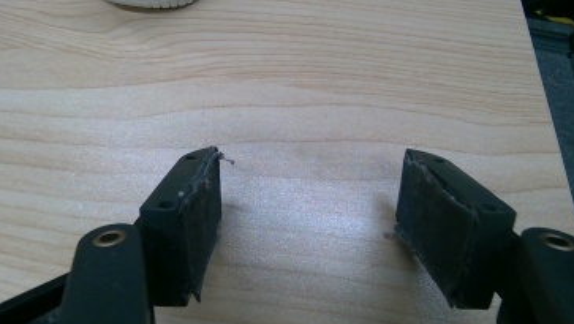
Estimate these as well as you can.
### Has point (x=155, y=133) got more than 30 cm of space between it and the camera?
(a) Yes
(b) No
b

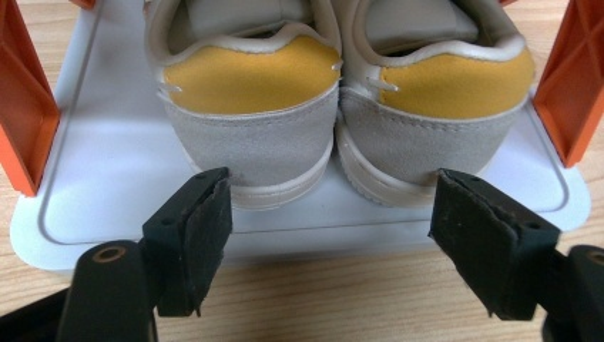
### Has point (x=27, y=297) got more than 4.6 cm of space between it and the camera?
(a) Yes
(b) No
a

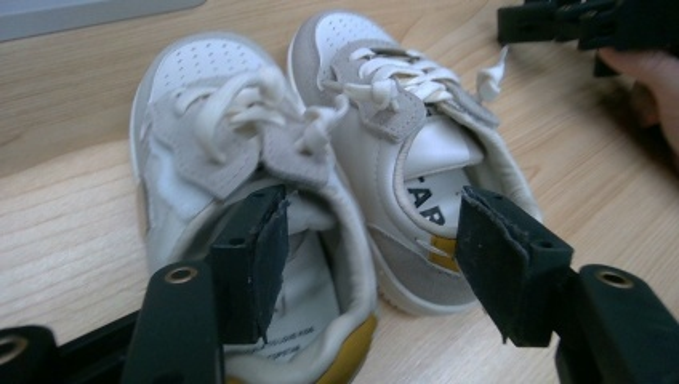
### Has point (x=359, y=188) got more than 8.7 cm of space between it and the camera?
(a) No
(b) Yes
b

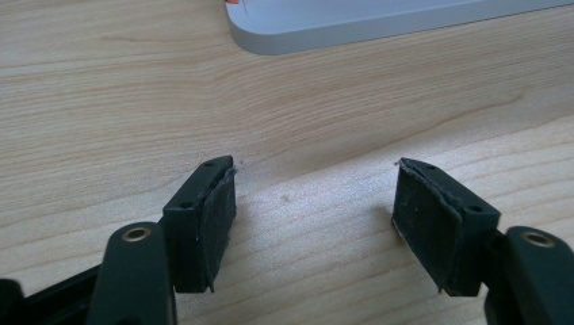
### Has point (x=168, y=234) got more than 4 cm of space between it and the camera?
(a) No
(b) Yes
b

